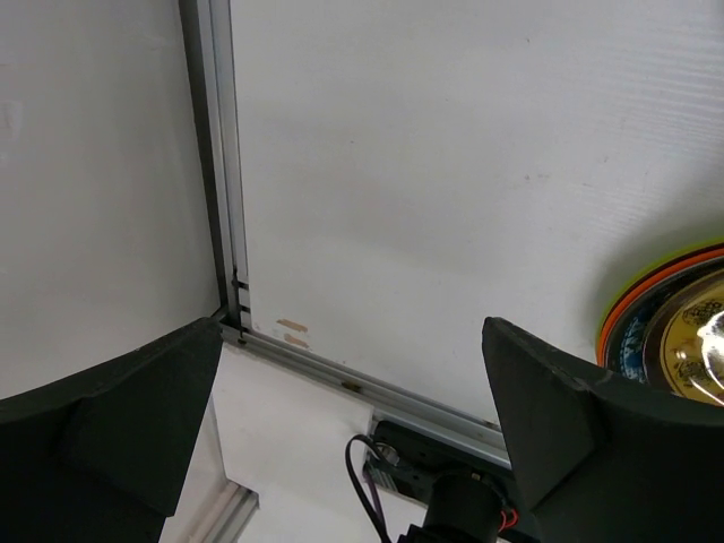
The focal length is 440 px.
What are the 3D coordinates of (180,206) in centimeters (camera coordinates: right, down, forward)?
(-16.8, -6.5, 40.0)

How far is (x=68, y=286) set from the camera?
1.019 feet

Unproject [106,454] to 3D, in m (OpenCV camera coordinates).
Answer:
(-0.050, 0.034, 0.084)

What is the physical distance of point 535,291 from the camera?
28.7 centimetres

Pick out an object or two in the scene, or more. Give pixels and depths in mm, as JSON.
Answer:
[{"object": "metal rail", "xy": [339, 379], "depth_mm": 414}, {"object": "amber plate", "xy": [692, 354], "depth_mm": 241}]

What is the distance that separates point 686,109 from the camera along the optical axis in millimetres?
206

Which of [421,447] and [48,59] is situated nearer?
[48,59]

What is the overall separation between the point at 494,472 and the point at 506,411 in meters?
0.32

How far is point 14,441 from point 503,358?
10.8 centimetres

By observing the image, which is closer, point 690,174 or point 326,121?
point 690,174

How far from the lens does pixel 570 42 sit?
210 millimetres

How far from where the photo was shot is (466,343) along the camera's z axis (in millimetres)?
332

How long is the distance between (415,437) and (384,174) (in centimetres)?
25.0

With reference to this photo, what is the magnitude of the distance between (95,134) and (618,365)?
0.37 meters

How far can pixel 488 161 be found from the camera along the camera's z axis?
255 millimetres

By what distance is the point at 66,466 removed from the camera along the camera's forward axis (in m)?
0.07

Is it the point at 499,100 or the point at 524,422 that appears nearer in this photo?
the point at 524,422

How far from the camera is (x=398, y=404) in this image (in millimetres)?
401
